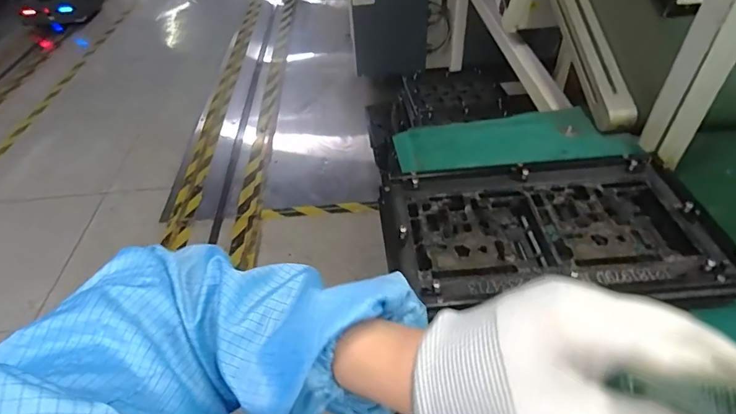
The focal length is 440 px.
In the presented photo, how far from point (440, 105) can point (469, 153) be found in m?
0.52

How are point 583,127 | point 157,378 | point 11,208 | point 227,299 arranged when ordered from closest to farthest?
point 157,378
point 227,299
point 583,127
point 11,208

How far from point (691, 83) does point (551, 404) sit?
18.51 inches

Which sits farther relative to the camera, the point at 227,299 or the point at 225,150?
the point at 225,150

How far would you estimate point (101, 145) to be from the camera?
1.88 meters

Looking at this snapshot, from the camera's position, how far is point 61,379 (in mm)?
198

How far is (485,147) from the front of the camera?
2.121 feet

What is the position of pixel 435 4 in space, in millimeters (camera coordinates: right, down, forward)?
(262, -788, 1668)

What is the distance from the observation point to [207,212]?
1.63 metres

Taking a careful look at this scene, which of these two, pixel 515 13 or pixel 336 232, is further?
pixel 336 232

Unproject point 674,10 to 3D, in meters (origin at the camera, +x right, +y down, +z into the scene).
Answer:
(0.478, -0.308, 0.674)

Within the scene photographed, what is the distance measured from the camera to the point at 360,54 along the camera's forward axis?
6.269 feet

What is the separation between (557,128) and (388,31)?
1310mm

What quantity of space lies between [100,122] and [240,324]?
82.29 inches

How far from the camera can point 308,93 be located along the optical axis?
2.14 m

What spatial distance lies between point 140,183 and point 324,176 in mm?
747

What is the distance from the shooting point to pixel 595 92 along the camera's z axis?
66.4 cm

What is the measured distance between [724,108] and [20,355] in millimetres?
822

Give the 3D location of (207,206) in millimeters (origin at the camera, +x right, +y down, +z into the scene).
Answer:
(-606, -4, 1648)

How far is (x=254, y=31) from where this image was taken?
265.0cm

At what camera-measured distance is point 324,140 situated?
218.6cm

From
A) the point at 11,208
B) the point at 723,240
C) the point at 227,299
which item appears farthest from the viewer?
the point at 11,208

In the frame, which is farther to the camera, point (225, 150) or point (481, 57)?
point (225, 150)
